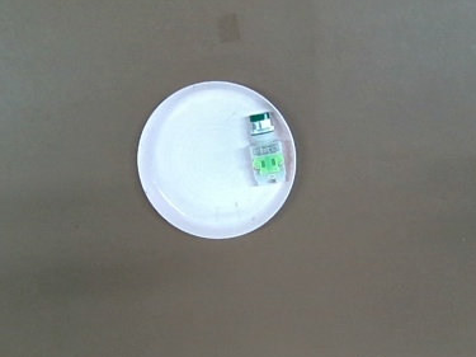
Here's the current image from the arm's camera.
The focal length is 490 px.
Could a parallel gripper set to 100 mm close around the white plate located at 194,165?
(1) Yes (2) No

2

